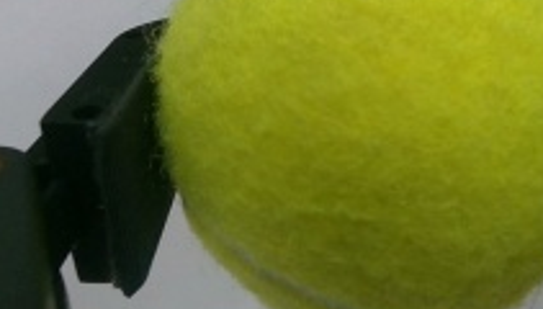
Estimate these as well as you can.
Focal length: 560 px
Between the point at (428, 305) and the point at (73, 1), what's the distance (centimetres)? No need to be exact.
26
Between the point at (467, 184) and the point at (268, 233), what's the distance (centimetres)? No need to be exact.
3
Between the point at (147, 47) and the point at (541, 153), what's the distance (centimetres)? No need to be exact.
7
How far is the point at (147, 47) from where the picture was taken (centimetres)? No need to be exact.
10
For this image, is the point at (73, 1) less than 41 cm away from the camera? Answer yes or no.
yes
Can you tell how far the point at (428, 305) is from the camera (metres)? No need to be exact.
0.07
